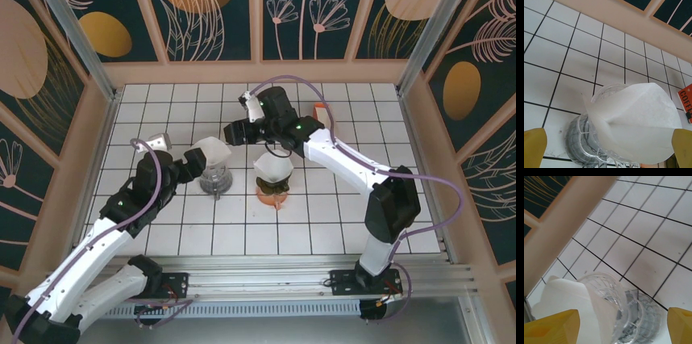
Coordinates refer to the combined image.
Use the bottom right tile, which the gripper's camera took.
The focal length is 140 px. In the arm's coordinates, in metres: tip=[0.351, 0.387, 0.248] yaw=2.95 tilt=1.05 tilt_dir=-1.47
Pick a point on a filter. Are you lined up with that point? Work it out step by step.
Filter: at (566, 298)
Where the gripper would land if lowered vertically: (676, 332)
Offset right in the image ~ -0.066 m
Offset up in the image ~ 0.023 m
Image right, in the arm's axes = (cos(yaw), sin(yaw)) = (cos(2.95), sin(2.95)) = (-0.982, 0.190)
Image up, in the arm's axes = (-sin(yaw), cos(yaw)) = (-0.190, -0.982)
Move = offset right * image right + offset up * image up = -0.066 * (-0.982, 0.190) + 0.023 * (-0.190, -0.982) = (0.060, -0.035) m
Goal = tip + move = (0.351, 0.387) + (0.060, -0.035) = (0.411, 0.352) m
Length of the move = sqrt(0.060**2 + (-0.035)**2) = 0.069 m
Lined up (within 0.02 m)? 0.069 >= 0.02, so no
